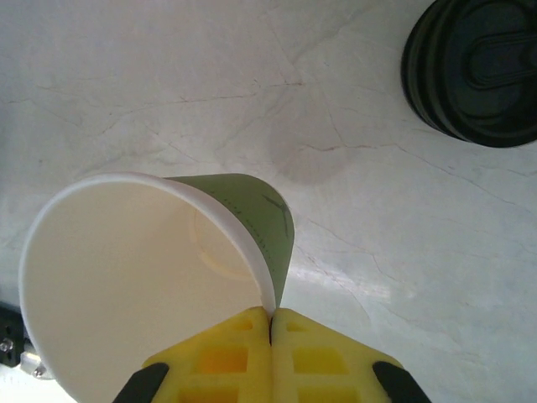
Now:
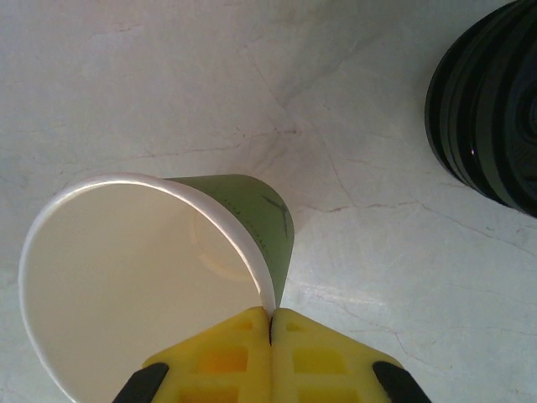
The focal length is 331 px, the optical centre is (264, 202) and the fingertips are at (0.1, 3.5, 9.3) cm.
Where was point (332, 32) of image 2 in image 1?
[334, 3]
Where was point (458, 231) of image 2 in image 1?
[426, 168]
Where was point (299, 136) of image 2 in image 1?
[304, 87]
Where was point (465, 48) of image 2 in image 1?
[425, 15]
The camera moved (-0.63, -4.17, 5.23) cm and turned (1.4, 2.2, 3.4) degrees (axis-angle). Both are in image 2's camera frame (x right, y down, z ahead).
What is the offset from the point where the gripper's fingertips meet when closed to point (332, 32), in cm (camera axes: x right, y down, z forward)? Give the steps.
Same point in image 1: (334, 3)
Lens distortion: small
Without the rotation = (334, 3) rotated by (-1.4, -2.2, -3.4) degrees = (309, 12)
Shift in x = 309 - 332 = -23 px
Pixels from centre = 309 - 264 = 45 px
Depth = (focal length * move right - pixels from centre * move ahead) / shift = (331 * (-0.63) - 45 * 5.23) / (-23) = (-208.53 - 235.35) / (-23) = -443.88 / (-23) = 19.3 cm
Right of the camera = (x - centre x) * depth / focal length = (332 - 264) * 19.3 / 331 = 4.0 cm
Down from the camera = (y - centre y) * depth / focal length = (32 - 202) * 19.3 / 331 = -9.9 cm
Offset = (right, down, depth) - fingertips = (4.0, -9.9, 19.3) - (0.1, 3.5, 9.3) = (3.9, -13.4, 10.0) cm
Would the fingertips close on that exact spot? no
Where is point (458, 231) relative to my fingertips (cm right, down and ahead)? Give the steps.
Same point in image 1: (426, 168)
Lens distortion: small
Without the rotation = (426, 168) rotated by (-1.4, -2.2, -3.4) degrees = (408, 168)
Shift in y = 168 - 231 = -63 px
Pixels from centre = 168 - 202 = -34 px
Depth = (focal length * move down - pixels from centre * move ahead) / shift = (331 * (-4.17) - (-34) * 5.23) / (-63) = (-1380.27 - (-177.82)) / (-63) = -1202.45 / (-63) = 19.1 cm
Right of the camera = (x - centre x) * depth / focal length = (458 - 264) * 19.1 / 331 = 11.2 cm
Down from the camera = (y - centre y) * depth / focal length = (231 - 202) * 19.1 / 331 = 1.7 cm
Offset = (right, down, depth) - fingertips = (11.2, 1.7, 19.1) - (0.1, 3.5, 9.3) = (11.1, -1.8, 9.8) cm
Would the fingertips close on that exact spot? no
